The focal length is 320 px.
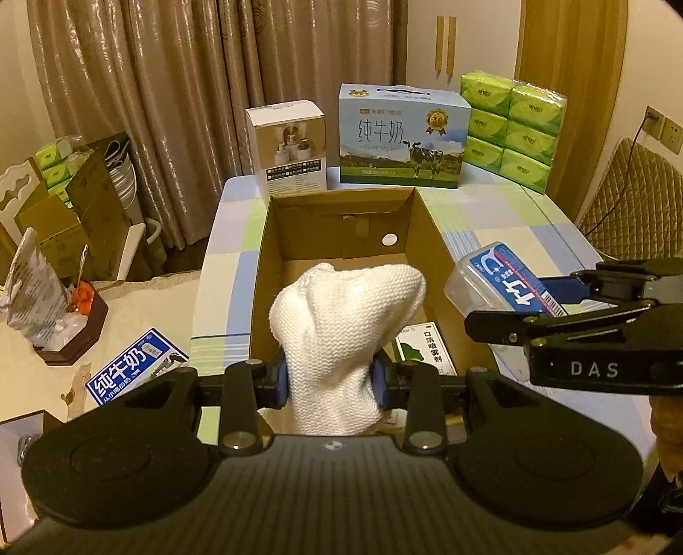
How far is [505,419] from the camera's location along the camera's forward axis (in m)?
0.06

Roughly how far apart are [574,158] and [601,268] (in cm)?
97.8

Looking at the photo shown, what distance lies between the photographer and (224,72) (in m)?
1.15

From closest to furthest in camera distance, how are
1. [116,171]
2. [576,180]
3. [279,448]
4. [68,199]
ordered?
1. [279,448]
2. [68,199]
3. [576,180]
4. [116,171]

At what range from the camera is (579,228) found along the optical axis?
0.93 meters

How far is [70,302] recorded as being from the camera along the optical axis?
0.74 meters

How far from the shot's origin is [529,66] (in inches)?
22.92

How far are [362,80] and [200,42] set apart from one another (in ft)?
2.57

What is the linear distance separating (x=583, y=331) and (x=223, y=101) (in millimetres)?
1515

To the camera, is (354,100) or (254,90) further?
(254,90)

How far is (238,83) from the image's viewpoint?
118.7 centimetres

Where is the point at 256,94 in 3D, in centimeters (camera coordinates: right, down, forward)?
(-34.9, -80.3, 125.9)

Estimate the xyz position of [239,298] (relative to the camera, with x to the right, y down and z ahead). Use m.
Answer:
(-0.145, 0.040, 0.475)

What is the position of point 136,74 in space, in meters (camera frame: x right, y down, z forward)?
(-0.903, -0.906, 1.040)

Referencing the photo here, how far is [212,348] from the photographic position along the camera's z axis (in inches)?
16.20

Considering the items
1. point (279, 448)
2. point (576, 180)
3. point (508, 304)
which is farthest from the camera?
point (576, 180)

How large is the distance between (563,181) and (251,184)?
39.69 inches

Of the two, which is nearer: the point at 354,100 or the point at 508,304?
the point at 508,304

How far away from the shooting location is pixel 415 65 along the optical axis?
114.0 centimetres

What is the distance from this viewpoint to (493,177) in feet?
2.38

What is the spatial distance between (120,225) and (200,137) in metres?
0.58

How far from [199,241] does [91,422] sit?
6.101 ft

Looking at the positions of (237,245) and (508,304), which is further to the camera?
(237,245)
